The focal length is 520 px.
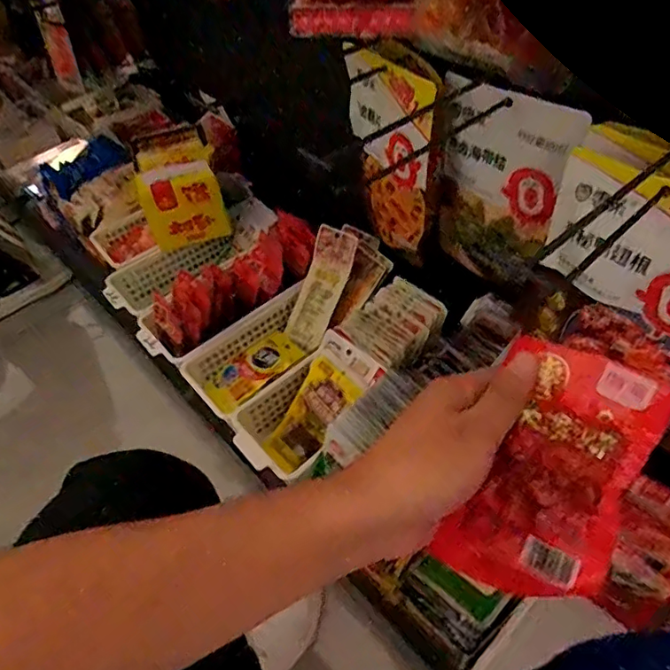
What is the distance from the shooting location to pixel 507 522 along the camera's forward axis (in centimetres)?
27.9

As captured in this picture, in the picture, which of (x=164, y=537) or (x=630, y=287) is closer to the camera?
(x=164, y=537)

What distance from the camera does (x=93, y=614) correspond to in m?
0.247

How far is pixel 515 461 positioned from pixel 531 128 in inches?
14.48

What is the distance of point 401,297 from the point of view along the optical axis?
0.713 metres

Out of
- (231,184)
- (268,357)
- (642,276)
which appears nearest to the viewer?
(642,276)

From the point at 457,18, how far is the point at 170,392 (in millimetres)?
594

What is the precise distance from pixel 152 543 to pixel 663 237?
430mm

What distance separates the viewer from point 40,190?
1.050 metres

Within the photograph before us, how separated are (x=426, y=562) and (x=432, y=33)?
1.698 ft

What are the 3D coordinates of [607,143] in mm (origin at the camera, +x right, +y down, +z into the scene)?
(243, -171, 467)

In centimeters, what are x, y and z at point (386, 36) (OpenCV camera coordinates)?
(5.5, -31.5, 55.3)

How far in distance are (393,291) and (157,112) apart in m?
0.828

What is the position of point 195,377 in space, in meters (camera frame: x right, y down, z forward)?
(-0.199, 0.061, 0.747)

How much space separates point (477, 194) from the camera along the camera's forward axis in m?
0.605

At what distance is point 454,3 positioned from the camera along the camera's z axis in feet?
1.538

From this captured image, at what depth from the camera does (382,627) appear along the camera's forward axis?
678 mm

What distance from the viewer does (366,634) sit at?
26.55 inches

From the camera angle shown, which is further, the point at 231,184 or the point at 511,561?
the point at 231,184

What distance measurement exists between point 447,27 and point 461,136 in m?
0.119

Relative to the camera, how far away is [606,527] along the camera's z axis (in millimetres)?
255

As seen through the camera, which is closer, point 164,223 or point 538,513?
point 538,513

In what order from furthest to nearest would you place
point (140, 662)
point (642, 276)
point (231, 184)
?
1. point (231, 184)
2. point (642, 276)
3. point (140, 662)
